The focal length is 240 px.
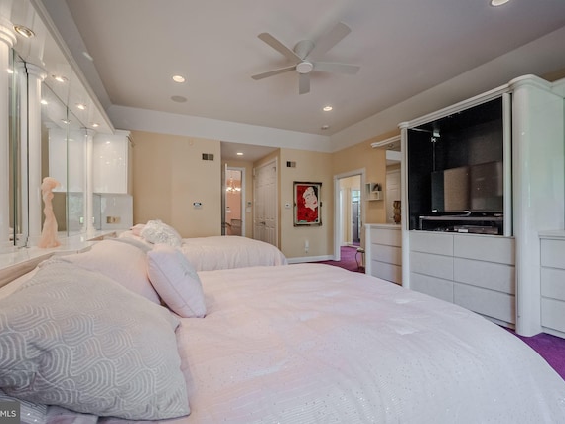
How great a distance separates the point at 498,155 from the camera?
2809mm

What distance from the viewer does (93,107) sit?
2.59m

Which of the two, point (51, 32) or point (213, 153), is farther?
point (213, 153)

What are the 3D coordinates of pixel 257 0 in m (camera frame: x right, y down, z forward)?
(-0.22, -1.77, 2.01)

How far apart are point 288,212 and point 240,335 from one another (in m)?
4.49

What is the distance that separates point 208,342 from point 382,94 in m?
4.11

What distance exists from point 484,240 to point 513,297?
536mm

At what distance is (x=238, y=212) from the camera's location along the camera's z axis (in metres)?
7.85

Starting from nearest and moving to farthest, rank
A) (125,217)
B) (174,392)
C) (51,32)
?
(174,392) < (51,32) < (125,217)

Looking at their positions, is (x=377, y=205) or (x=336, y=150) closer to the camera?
(x=377, y=205)

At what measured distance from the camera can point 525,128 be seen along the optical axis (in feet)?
7.34

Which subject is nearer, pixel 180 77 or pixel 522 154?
pixel 522 154

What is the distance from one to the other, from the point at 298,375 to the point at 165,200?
4294 millimetres

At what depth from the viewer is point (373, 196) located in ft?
14.7

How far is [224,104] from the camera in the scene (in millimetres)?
3961

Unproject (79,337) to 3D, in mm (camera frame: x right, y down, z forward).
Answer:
(-406, 250, 459)

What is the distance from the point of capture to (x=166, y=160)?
4.29 metres

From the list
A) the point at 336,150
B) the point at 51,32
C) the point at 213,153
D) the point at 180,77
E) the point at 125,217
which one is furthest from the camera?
the point at 336,150

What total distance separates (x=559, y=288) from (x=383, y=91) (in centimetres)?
298

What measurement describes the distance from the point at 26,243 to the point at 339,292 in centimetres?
212

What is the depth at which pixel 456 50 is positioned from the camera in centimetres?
276

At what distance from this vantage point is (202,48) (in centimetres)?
257

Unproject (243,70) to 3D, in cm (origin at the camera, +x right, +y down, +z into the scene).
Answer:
(-50, -179, 301)
